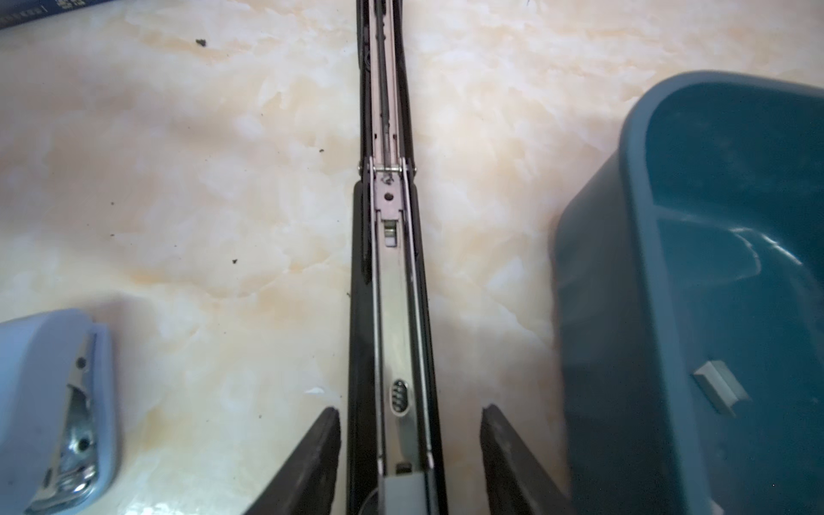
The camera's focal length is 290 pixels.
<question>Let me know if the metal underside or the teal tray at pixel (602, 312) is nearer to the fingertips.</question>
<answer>the teal tray</answer>
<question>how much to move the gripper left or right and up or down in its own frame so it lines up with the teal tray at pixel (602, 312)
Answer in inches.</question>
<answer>right 2.6 inches / up 1.2 inches</answer>
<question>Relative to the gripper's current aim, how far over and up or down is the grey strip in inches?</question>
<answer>left 0.0 inches / down 0.2 inches</answer>
